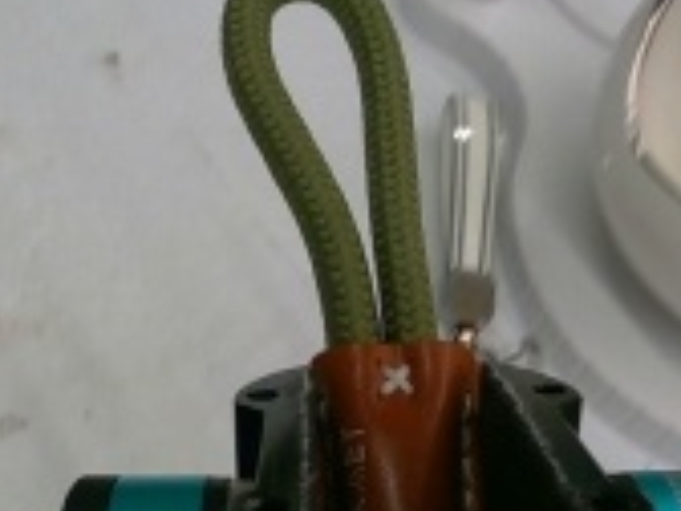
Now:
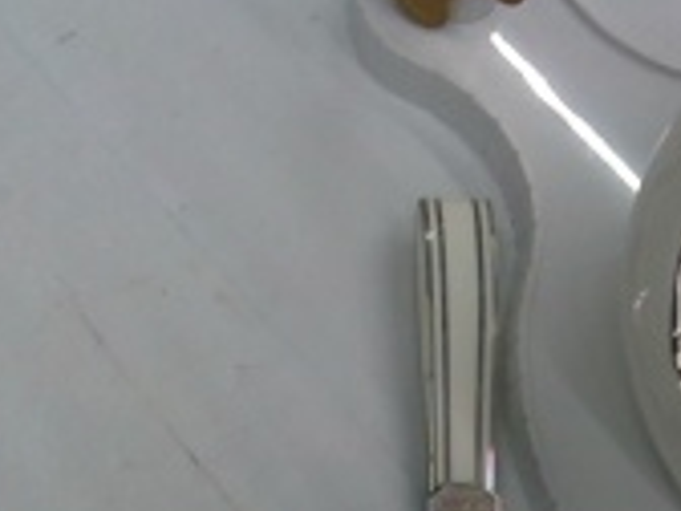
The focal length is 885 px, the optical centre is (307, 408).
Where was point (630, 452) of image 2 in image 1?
[589, 261]
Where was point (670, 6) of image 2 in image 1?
[624, 18]
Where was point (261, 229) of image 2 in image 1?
[330, 108]
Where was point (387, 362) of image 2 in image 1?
hidden
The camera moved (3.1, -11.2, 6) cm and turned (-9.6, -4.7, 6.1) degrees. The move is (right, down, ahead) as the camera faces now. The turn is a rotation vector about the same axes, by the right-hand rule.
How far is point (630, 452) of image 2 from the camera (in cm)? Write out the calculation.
Same point in image 1: (589, 261)
Lens distortion: small
Without the rotation = (589, 261) rotated by (9.6, 4.7, -6.1) degrees = (660, 60)
Parallax in y = 60 - 452 = -392 px
Pixels from centre = 60 - 408 = -348 px
Depth = (focal length * move down - pixels from centre * move ahead) / parallax = (885 * (-11.2) - (-348) * 6) / (-392) = (-9912 - (-2088)) / (-392) = -7824 / (-392) = 20.0 cm
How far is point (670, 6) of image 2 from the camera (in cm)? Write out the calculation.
Same point in image 1: (624, 18)
Lens distortion: small
Without the rotation = (624, 18) rotated by (9.6, 4.7, -6.1) degrees = (688, -234)
Parallax in y = -234 - 6 = -240 px
Pixels from centre = -234 - 408 = -642 px
Depth = (focal length * move down - pixels from centre * move ahead) / parallax = (885 * (-11.2) - (-642) * 6) / (-240) = (-9912 - (-3852)) / (-240) = -6060 / (-240) = 25.2 cm
